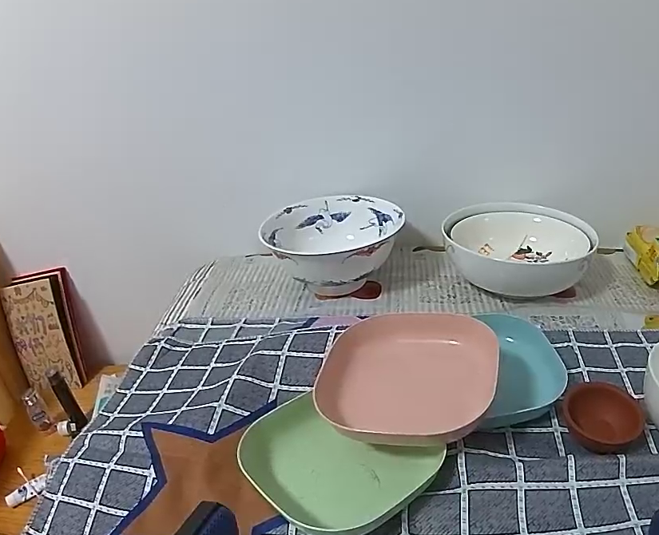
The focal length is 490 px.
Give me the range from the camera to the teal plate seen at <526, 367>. 437 millimeters or so.
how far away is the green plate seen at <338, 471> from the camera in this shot Approximately 359 millimeters.
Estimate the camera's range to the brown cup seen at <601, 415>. That's 358 millimeters.
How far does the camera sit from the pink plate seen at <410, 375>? The pink plate seen at <410, 375> sits about 411 millimeters away.
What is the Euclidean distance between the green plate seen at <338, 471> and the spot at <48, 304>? My estimate is 668 millimeters.
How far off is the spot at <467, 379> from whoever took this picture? Approximately 373 millimeters.
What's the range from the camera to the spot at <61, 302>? That's 789 millimeters.
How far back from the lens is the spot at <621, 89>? 573 millimeters or so.
